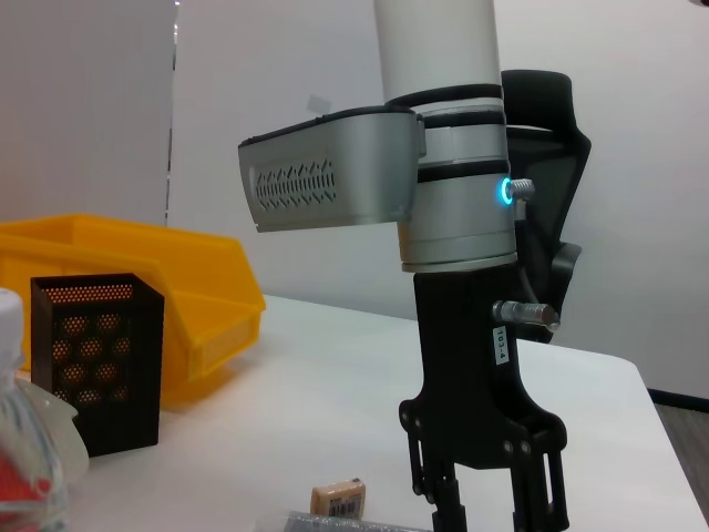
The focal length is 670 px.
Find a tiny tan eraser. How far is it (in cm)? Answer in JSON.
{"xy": [340, 499], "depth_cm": 39.5}
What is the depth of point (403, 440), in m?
0.528
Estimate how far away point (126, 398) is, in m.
0.458
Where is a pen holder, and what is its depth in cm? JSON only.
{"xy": [96, 324], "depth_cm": 43.4}
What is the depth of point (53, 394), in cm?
42.8
